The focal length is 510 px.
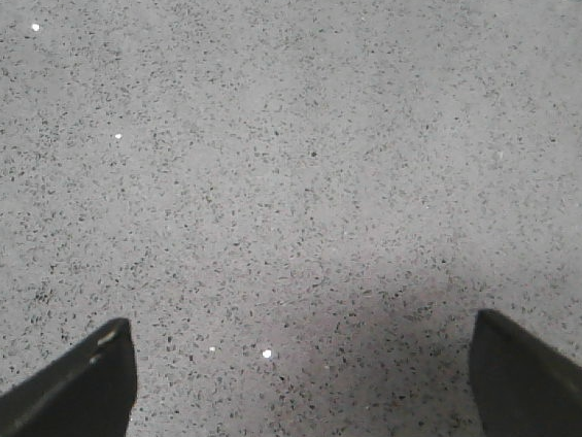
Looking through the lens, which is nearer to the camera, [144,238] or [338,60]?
[144,238]

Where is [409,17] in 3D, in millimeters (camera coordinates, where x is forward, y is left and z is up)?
(350, -82, 139)

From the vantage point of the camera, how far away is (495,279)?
0.916 feet

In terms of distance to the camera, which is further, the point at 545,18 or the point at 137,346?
the point at 545,18

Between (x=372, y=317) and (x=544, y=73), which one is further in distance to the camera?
(x=544, y=73)

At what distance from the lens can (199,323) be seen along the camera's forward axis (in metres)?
0.268

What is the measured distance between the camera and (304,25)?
34.6 centimetres

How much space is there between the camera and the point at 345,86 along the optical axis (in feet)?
1.073

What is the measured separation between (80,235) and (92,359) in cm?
20.7

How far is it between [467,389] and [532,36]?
24.0 cm

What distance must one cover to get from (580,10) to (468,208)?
0.182m

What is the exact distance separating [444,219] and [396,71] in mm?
106

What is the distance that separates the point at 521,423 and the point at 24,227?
0.897ft

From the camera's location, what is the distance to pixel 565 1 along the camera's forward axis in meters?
0.357

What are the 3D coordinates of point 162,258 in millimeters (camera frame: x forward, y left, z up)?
(281, 71, -22)

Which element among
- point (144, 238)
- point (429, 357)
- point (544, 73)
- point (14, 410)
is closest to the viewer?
point (14, 410)

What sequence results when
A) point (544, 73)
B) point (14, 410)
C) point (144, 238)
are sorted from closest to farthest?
point (14, 410), point (144, 238), point (544, 73)

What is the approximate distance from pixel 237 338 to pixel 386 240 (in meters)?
0.099

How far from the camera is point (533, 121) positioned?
0.319 metres

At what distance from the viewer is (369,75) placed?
330 mm

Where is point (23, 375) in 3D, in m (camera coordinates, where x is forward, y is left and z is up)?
(0.258, 0.133, -0.078)

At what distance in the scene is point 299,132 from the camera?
31.3 centimetres

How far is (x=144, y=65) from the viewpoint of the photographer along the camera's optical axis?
33.1 centimetres
